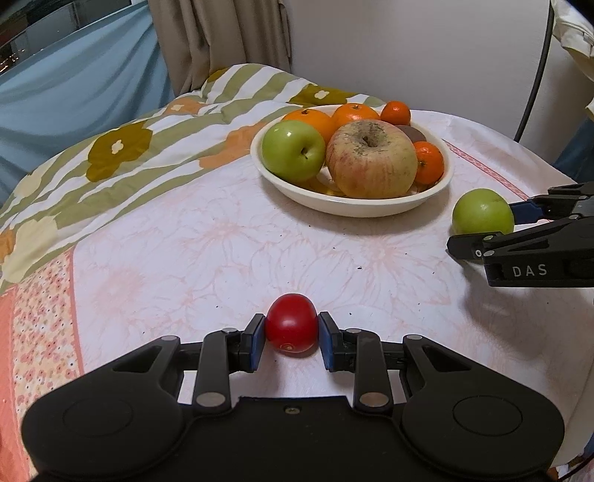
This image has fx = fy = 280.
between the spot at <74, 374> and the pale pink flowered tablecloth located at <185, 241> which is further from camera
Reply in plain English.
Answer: Comparing how far the spot at <74, 374> and the pale pink flowered tablecloth located at <185, 241> are from the camera, the farther is the pale pink flowered tablecloth located at <185, 241>.
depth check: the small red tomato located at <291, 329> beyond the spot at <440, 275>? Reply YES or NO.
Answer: NO.
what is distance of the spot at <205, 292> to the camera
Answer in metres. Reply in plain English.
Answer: The spot at <205, 292> sits 0.191 m from the camera.
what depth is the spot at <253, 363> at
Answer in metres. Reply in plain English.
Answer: The distance from the camera to the spot at <253, 363> is 0.107 m.
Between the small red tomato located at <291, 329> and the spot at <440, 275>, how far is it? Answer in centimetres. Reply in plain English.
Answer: Measured in 3D, the distance from the spot at <440, 275> to the small red tomato located at <291, 329> is 12.1 cm.
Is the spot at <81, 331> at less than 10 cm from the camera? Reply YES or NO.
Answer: NO.
